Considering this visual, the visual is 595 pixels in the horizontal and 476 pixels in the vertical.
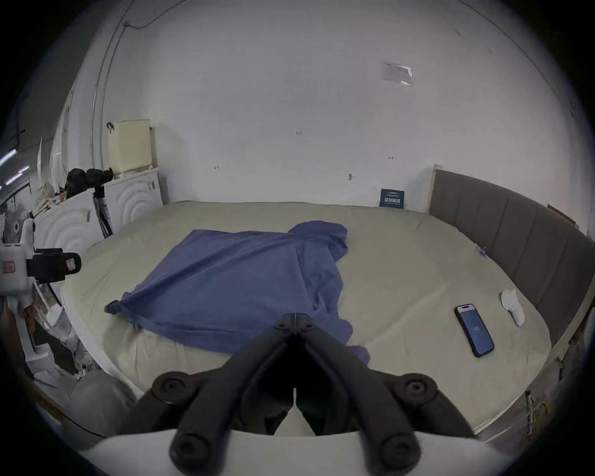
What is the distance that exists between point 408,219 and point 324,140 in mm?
699

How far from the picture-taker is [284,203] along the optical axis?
3.749ft

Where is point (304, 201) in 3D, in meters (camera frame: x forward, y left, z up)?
(1.203, -0.045, 0.257)

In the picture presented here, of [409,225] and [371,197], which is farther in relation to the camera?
[371,197]

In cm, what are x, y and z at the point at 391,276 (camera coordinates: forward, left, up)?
(43.0, -25.6, -10.5)

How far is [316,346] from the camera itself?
0.232 feet

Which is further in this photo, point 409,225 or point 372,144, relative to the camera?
point 372,144

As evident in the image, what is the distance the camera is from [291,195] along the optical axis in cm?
120.0

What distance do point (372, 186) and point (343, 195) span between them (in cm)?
20.9

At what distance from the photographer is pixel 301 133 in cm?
101.2

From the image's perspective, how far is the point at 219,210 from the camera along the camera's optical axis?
102.2 cm

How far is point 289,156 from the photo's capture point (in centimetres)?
108.9

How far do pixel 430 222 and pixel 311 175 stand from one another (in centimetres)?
78.7

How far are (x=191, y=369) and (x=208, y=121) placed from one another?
1.48 metres

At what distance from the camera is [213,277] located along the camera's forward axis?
0.43 metres

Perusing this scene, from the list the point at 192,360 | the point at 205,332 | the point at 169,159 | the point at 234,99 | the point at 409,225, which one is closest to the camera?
the point at 192,360

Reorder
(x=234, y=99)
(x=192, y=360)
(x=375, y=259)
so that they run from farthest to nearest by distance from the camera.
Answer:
(x=234, y=99), (x=375, y=259), (x=192, y=360)

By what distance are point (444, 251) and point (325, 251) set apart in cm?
46.1

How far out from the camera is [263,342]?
0.246ft

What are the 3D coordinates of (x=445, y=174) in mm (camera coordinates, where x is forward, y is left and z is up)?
(760, -883, 377)

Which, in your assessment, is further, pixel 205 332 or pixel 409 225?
pixel 409 225

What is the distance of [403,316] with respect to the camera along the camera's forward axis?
313mm

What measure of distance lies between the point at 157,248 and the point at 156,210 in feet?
2.51
